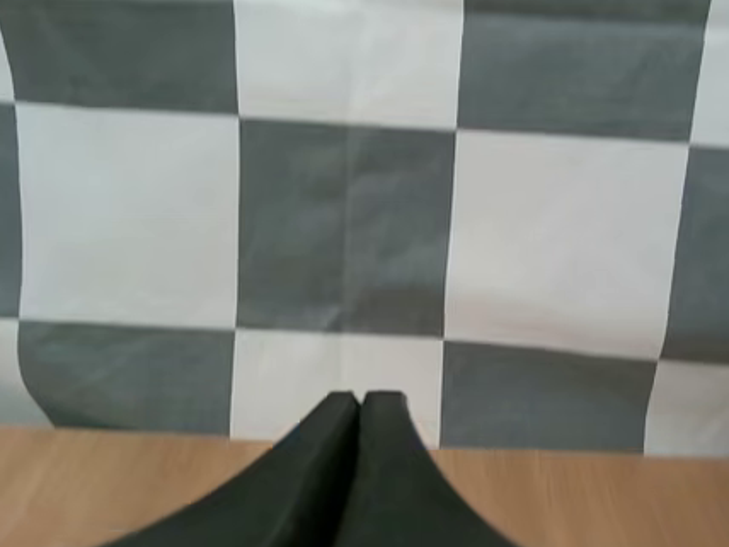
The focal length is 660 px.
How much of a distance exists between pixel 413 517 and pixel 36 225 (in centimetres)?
49.4

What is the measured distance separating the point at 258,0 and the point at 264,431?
30.5 centimetres

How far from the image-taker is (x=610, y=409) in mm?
480

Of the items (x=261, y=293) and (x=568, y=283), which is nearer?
(x=568, y=283)

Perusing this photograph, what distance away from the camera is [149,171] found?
485mm

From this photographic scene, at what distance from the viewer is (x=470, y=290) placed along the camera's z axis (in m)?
0.472

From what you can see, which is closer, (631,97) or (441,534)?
(441,534)

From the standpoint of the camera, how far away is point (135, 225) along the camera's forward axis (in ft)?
1.627

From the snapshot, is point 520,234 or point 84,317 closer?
point 520,234

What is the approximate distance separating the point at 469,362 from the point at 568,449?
0.101 m

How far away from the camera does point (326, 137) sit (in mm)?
466

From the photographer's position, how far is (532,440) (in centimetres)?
49.2

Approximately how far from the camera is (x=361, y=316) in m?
0.493

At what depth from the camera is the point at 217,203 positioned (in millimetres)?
488

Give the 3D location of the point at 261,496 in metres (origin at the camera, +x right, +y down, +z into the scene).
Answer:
(-0.011, 0.025, 0.077)

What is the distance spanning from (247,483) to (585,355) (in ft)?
1.396

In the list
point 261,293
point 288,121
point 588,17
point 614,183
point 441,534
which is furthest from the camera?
point 261,293

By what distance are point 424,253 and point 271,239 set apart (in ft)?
0.368

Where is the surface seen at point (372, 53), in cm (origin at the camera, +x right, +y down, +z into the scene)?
(0.5, -14.9, 44.2)

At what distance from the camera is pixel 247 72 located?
0.457 meters

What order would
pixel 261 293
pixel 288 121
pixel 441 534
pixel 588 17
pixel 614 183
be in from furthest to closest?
pixel 261 293 > pixel 288 121 > pixel 614 183 > pixel 588 17 > pixel 441 534

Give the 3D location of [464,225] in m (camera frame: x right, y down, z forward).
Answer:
(0.071, -0.034, 0.462)

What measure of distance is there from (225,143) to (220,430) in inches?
8.25
